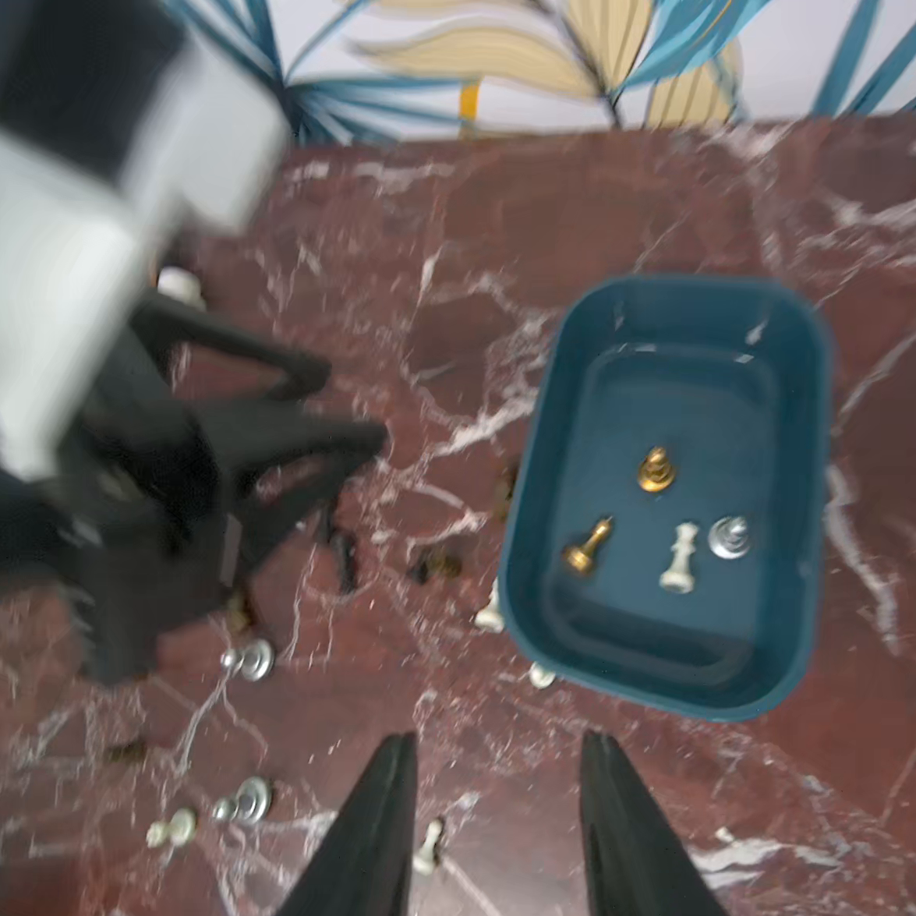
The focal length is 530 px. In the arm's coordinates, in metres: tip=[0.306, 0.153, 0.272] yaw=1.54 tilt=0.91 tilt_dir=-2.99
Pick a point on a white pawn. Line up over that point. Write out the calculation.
White pawn: pixel (675, 579)
Going straight down, the gripper lands at: (593, 730)
Gap right in the image ~ 0.058 m
Gap up in the image ~ 0.083 m
Image right, in the arm's axes = (cos(yaw), sin(yaw)) = (cos(1.54), sin(1.54)) = (0.031, 1.000)
Image up, in the arm's axes = (-sin(yaw), cos(yaw)) = (-1.000, 0.031)
Move = gap right * image right + gap up * image up = 0.058 * (0.031, 1.000) + 0.083 * (-1.000, 0.031) = (-0.081, 0.061) m
New position = tip + move = (0.306, 0.153) + (-0.081, 0.061) = (0.225, 0.214) m
Length of the move = sqrt((-0.081)**2 + 0.061**2) = 0.101 m
Lined up to begin with (within 0.02 m)? 0.101 >= 0.02, so no
